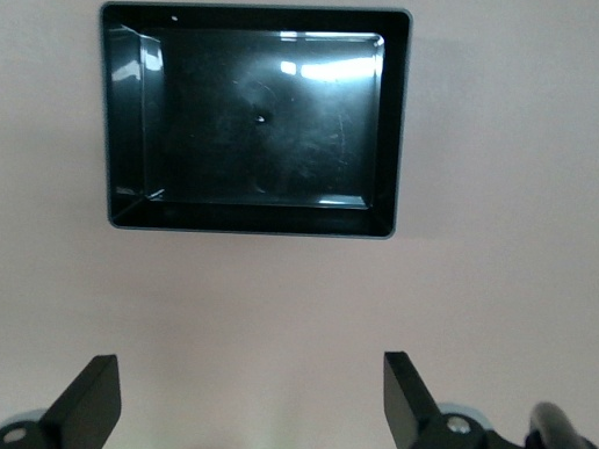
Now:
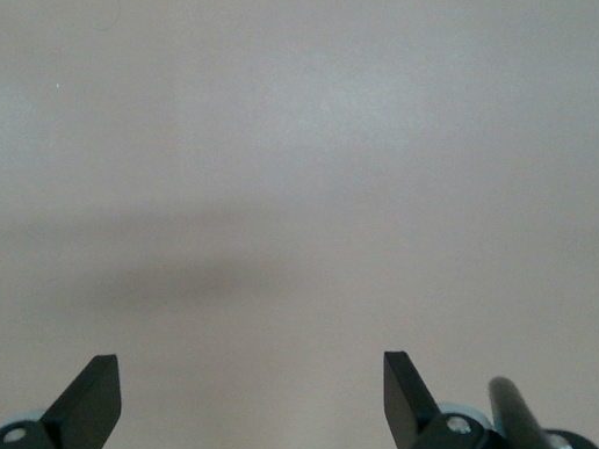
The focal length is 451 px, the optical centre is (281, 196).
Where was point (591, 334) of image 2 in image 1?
[565, 350]
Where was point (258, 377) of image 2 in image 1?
[221, 319]
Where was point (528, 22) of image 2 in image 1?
[588, 8]
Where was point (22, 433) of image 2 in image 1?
on the gripper
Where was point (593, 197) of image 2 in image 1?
out of view
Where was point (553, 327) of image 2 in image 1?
[528, 335]
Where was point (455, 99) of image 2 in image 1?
[486, 78]
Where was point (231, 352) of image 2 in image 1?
[199, 289]
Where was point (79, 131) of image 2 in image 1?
[84, 33]
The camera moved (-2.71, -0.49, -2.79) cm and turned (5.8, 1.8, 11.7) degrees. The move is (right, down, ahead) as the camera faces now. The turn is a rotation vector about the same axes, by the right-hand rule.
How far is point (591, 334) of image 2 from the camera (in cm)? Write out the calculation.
In image 1: (565, 350)
Lens distortion: small
Corrected for the turn = (565, 350) rotated by (-5.8, -1.8, -11.7) degrees = (585, 337)
Parallax in x = 585 - 591 = -6 px, too small to triangulate
Estimated depth ~ 64.0 cm
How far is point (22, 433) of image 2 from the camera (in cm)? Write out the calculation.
In image 1: it moves with the camera, so can't triangulate
Estimated depth ~ 10.5 cm
